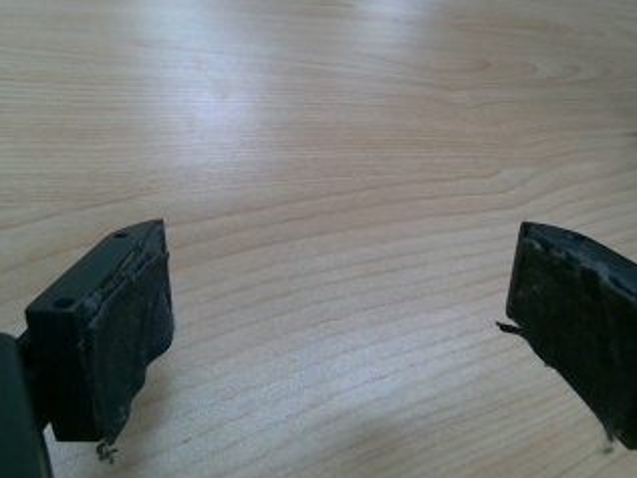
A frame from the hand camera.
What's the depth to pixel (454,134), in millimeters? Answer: 217
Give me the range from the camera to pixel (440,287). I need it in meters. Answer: 0.151
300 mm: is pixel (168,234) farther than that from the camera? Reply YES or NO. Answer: NO
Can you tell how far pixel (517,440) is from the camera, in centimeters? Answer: 12.3
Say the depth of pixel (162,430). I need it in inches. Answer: 3.8
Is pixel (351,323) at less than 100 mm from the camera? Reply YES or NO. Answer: NO
